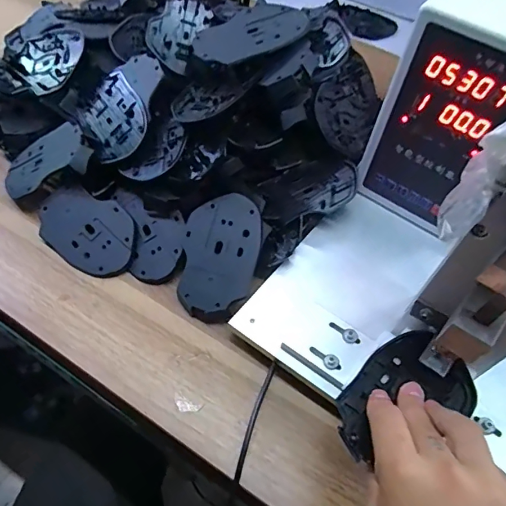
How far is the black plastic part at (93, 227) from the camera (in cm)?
44.7
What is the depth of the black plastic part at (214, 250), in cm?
41.2
